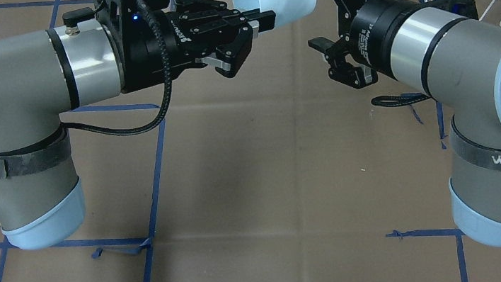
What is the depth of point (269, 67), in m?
0.914
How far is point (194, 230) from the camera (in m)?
0.798
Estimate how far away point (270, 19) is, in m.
0.550
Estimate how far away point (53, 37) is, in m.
0.426
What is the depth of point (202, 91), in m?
0.904
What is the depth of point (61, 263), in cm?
79.0
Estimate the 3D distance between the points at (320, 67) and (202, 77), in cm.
21.7
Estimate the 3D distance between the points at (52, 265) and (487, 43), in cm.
73.7
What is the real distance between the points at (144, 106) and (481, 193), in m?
0.645
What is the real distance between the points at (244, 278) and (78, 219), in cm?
35.3
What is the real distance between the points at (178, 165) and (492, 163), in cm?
57.4
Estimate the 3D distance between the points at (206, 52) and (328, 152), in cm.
40.5
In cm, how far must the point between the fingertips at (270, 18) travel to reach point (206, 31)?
9.5
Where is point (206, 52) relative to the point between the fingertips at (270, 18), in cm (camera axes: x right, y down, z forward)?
-6.1, 4.7, -7.7
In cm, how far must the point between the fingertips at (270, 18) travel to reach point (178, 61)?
13.4
